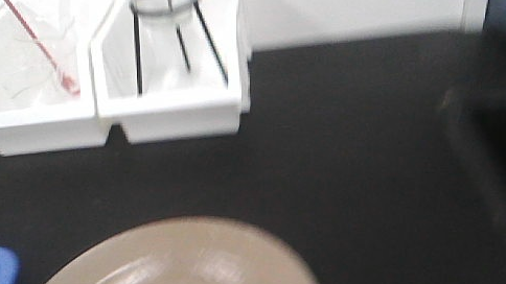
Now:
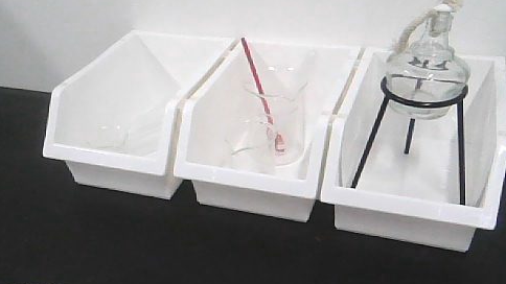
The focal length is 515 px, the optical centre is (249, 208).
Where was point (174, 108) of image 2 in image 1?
out of view
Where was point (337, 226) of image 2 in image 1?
[131, 140]
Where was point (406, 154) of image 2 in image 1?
[189, 71]
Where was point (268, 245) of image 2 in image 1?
[71, 172]
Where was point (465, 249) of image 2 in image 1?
[237, 127]
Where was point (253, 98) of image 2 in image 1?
[32, 49]
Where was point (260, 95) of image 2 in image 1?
[37, 43]
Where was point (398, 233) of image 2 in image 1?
[182, 130]
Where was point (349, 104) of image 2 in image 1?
[108, 27]
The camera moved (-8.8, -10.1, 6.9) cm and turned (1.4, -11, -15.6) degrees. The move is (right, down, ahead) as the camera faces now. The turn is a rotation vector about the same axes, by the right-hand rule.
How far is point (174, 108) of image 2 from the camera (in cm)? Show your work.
In image 1: out of view, so can't triangulate
Depth by eye ≈ 54.4 cm
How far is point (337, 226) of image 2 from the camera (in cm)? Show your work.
In image 1: (131, 140)
Lens distortion: small
With the camera's turn undone = (131, 140) rotated by (-1.4, 11, 15.6) degrees = (251, 139)
Parallax in y = 139 - 226 = -87 px
Pixels from centre = 139 - 208 = -69 px
Depth = (focal length × move down - pixels from centre × move ahead) / parallax = (515 × (-10.1) - (-69) × 6.9) / (-87) = (-5201.5 - (-476.1)) / (-87) = -4725.4 / (-87) = 54.3 cm
